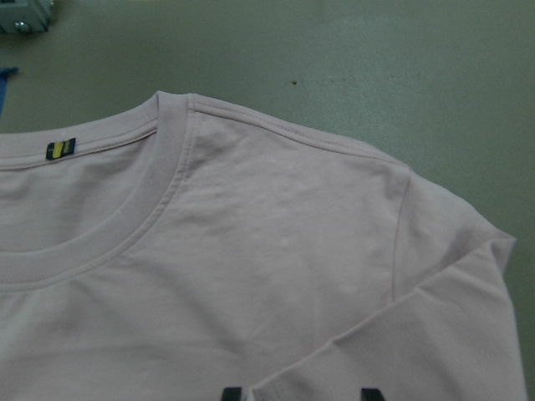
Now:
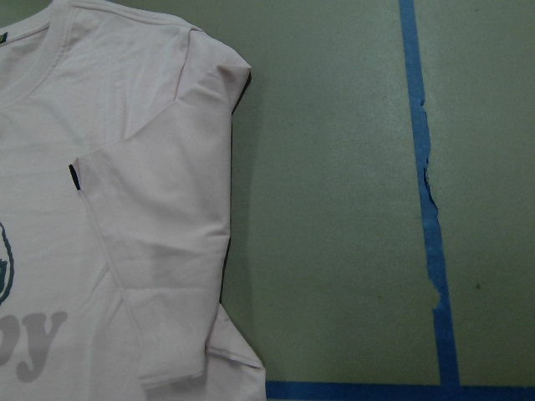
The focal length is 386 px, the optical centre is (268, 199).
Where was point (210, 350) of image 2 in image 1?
out of view
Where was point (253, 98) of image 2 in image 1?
[519, 283]
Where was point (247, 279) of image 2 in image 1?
out of view
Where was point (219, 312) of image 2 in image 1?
out of view
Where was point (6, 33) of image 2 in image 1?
[73, 140]
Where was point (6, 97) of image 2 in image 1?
[80, 251]
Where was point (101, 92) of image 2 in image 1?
[259, 255]
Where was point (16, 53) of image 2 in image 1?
[93, 175]
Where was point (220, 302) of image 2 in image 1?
out of view
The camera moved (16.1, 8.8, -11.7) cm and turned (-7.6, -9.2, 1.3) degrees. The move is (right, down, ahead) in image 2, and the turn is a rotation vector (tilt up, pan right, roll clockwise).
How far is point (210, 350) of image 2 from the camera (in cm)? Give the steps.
Same point in image 1: out of view, so can't triangulate
Depth by eye ≈ 23.4 cm
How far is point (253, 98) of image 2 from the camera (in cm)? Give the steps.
Same point in image 1: (519, 283)
Lens distortion: small
With the camera's turn undone = (519, 283) rotated by (7.6, 9.2, -1.3) degrees = (613, 231)
Parallax in x = 613 − 253 = 360 px
Pixels from centre = 613 − 268 = 345 px
Depth = (focal length × move right − pixels from centre × move ahead) / parallax = (386 × 16.1 − 345 × (-11.7)) / 360 = (6214.6 − (-4036.5)) / 360 = 10251.1 / 360 = 28.5 cm
